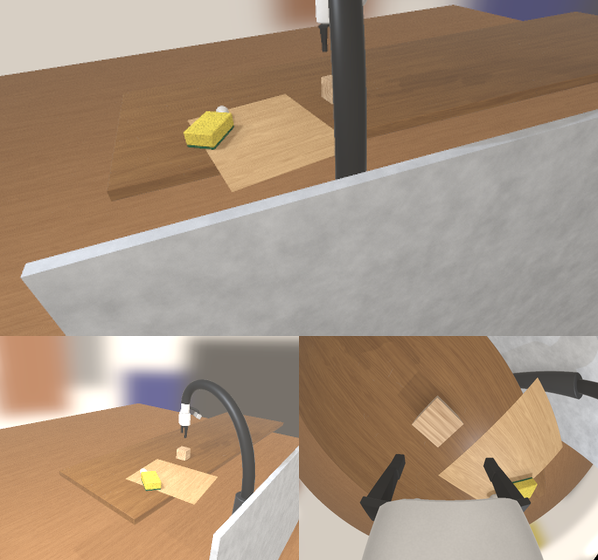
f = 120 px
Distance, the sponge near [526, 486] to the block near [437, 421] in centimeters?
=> I'd say 34.0 cm.
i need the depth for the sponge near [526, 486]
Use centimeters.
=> Roughly 31.9 cm from the viewpoint.
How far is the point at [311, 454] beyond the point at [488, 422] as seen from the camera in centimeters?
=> The gap is 95.5 cm.
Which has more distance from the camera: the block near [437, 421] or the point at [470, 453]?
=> the point at [470, 453]
